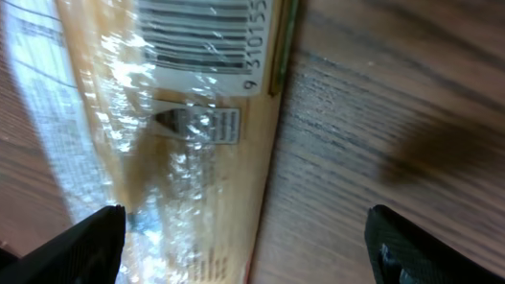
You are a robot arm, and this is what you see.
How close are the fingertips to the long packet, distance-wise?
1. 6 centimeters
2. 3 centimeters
1.
